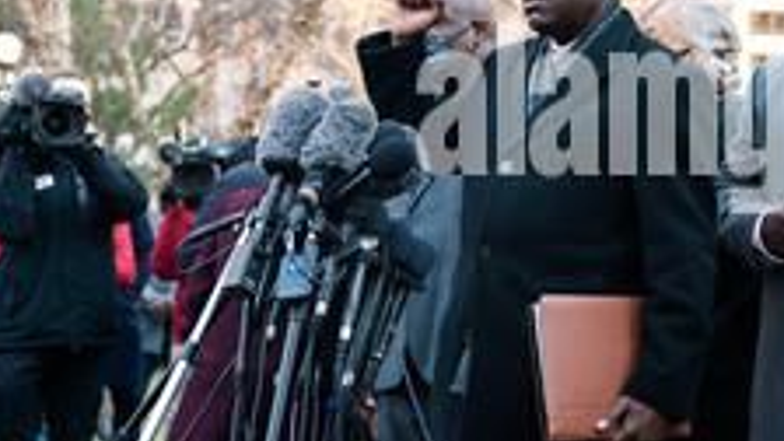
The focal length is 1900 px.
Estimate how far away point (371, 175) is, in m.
4.684
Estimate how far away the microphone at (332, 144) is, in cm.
472.3
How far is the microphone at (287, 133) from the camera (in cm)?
487.1
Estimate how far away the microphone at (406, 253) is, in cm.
474.6
